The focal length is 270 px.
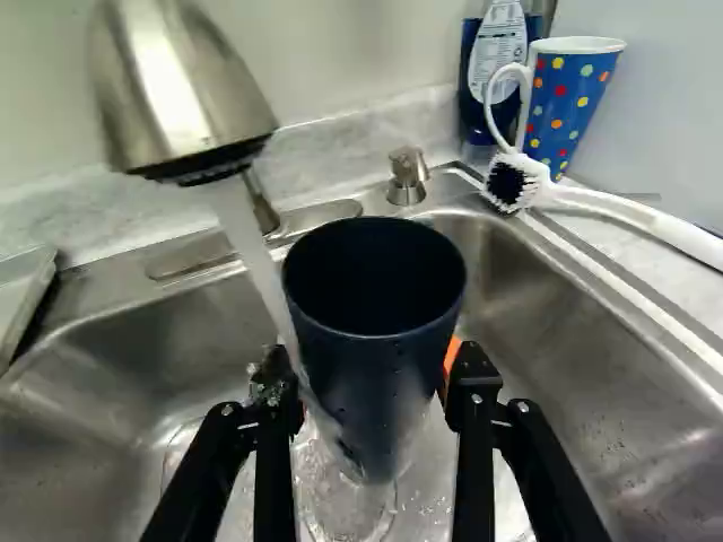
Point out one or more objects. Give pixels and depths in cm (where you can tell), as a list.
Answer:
- bottle [496,67]
- white brush [598,204]: 28.4 cm
- dark blue cup [373,282]: 14.4 cm
- steel sink [589,417]: 27.1 cm
- soap pump [406,176]
- polka-dot cup [569,95]: 26.7 cm

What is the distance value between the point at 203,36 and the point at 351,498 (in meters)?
0.415

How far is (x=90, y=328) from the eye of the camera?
0.901ft

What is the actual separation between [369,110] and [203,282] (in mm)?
300

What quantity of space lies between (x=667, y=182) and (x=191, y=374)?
0.586 m

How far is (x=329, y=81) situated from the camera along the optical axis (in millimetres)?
342

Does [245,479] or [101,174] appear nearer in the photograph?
[101,174]

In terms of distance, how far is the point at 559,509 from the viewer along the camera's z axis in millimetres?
81

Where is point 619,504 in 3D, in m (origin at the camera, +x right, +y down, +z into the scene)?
(0.243, 0.219, 0.253)

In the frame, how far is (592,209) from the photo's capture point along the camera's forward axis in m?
0.287

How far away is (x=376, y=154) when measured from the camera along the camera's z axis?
39.5 cm

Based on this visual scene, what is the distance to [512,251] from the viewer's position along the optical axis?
0.305m

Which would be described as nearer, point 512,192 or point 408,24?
point 512,192

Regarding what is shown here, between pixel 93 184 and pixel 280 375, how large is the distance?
14.20 inches

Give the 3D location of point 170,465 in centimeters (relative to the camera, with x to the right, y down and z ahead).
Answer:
(-26.0, 23.7, 33.9)

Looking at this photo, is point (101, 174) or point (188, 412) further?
point (188, 412)

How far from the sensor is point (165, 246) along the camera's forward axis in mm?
335

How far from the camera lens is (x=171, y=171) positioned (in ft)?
0.240
